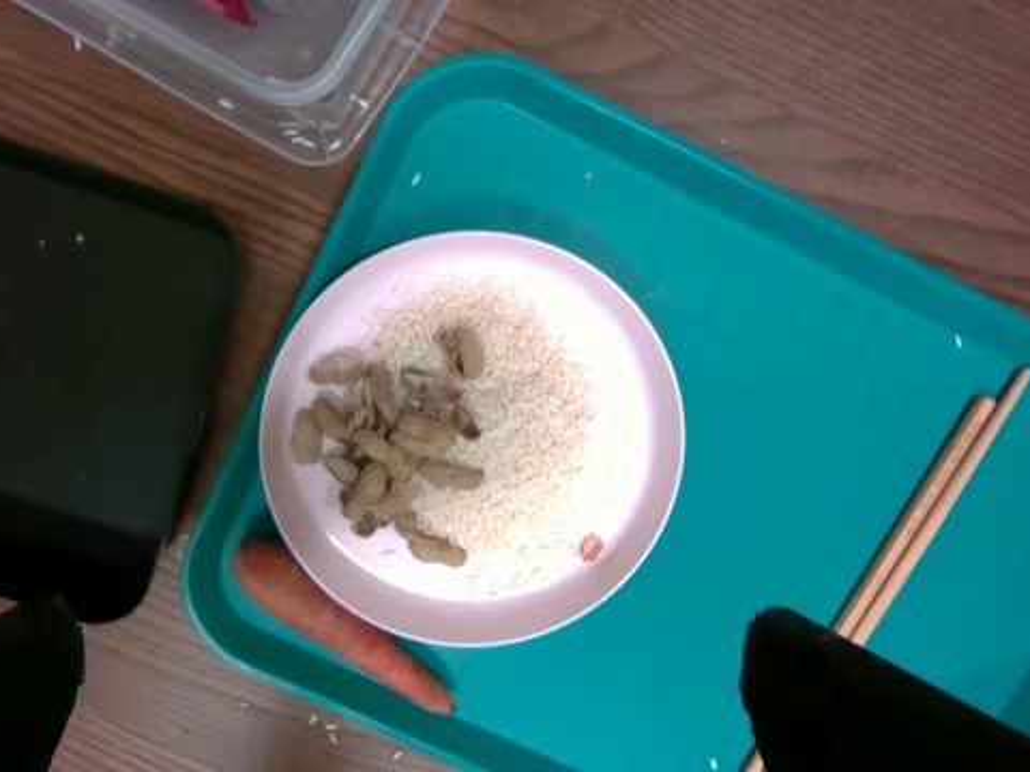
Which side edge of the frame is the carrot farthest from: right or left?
right
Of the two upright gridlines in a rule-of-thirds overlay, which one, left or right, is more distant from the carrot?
right
